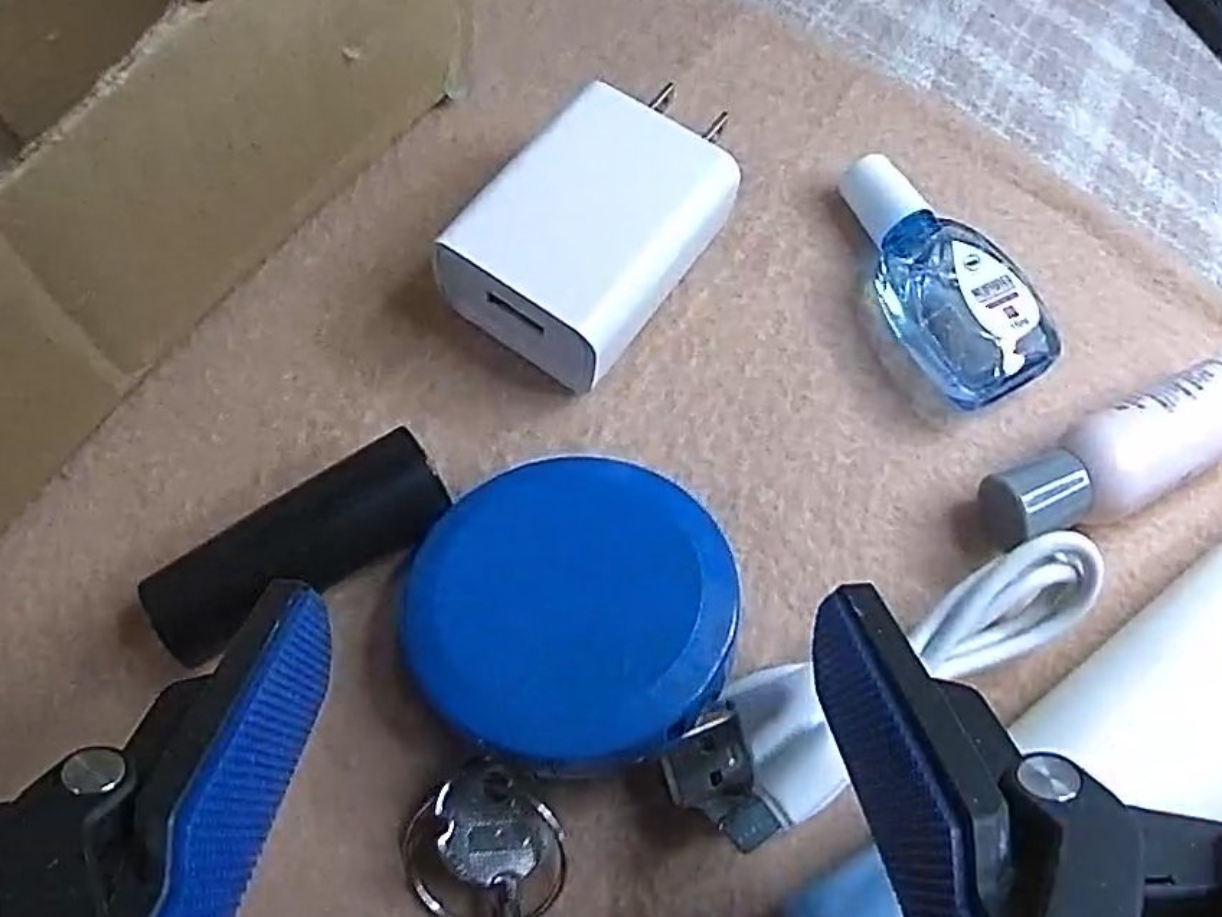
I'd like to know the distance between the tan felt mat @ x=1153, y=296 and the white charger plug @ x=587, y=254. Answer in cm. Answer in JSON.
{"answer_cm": 14}
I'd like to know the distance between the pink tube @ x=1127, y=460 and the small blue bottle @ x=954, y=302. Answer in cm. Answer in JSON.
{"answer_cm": 4}
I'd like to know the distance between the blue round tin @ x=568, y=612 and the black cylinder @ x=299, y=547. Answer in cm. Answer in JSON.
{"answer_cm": 4}
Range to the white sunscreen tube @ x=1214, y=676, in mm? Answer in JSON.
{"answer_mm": 112}
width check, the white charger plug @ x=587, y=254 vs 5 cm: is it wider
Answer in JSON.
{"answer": false}
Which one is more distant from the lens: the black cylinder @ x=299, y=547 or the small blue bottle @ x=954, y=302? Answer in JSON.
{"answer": "small blue bottle"}
